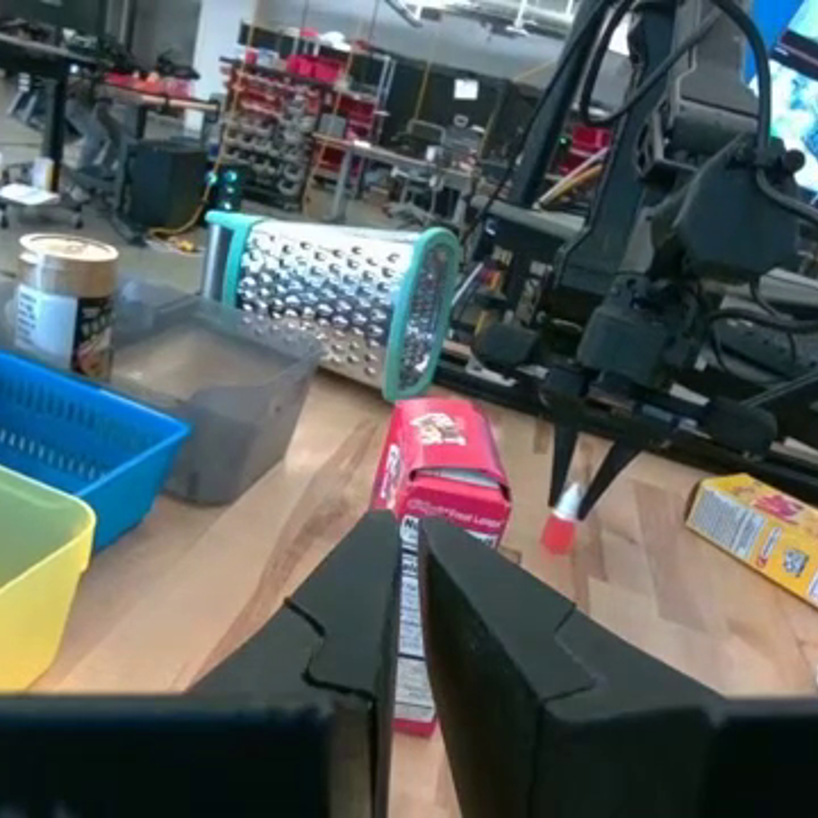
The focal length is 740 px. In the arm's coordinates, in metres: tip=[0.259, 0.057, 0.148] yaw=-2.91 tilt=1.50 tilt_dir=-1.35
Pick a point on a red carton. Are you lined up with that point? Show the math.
Red carton: at (439, 473)
Spot straight below the gripper: below the image
Gap right in the image ≈ 0.041 m
Gap up in the image ≈ 0.155 m
Image right, in the arm's axes = (cos(yaw), sin(yaw)) = (cos(-2.91), sin(-2.91)) = (-0.973, -0.230)
Image up, in the arm's axes = (-sin(yaw), cos(yaw)) = (0.230, -0.973)
Move = gap right · image right + gap up · image up = 0.041 · (-0.973, -0.230) + 0.155 · (0.230, -0.973) = (-0.004, -0.160) m
Goal = tip + move = (0.259, 0.057) + (-0.004, -0.160) = (0.255, -0.103) m
Distance to move = √((-0.004)² + (-0.160)²) = 0.160 m
Lined up (within 0.02 m)? 0.160 ≥ 0.02, so no
